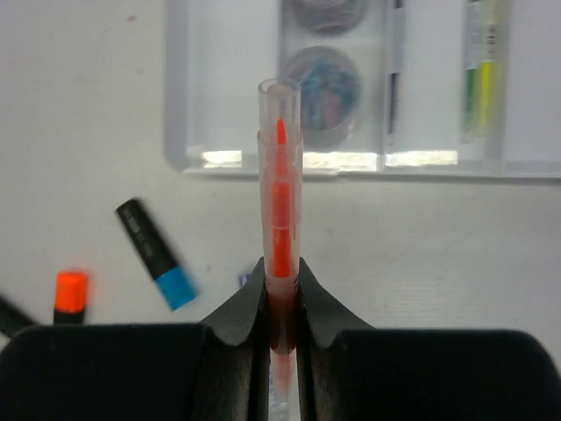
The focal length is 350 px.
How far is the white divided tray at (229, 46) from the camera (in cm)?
27.8
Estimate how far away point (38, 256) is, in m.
0.332
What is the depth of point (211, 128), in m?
0.297
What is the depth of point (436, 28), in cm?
26.5
